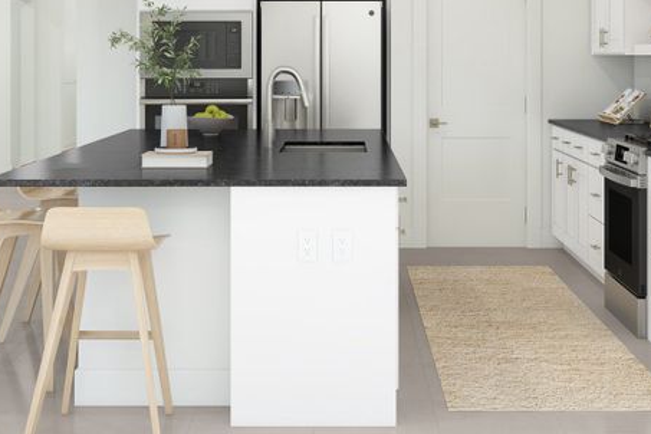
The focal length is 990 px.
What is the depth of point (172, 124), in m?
4.227
